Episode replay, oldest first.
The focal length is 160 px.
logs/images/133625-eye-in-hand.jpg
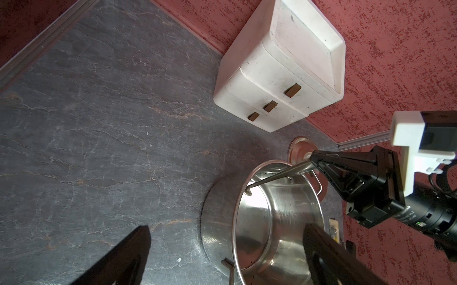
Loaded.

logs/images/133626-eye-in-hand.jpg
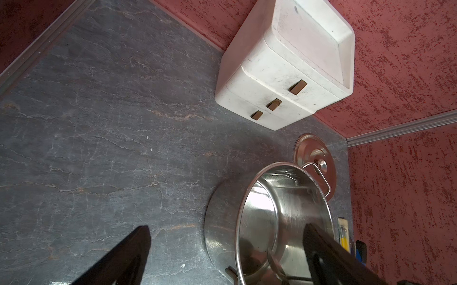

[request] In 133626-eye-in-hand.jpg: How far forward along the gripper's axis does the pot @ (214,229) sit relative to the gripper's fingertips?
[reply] 15.9 cm
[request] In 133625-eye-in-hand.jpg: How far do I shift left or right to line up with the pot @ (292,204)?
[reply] 18.6 cm to the right
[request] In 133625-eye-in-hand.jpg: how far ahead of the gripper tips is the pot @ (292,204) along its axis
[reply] 26.9 cm
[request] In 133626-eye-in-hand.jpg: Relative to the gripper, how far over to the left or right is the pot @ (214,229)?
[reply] 2.5 cm to the left
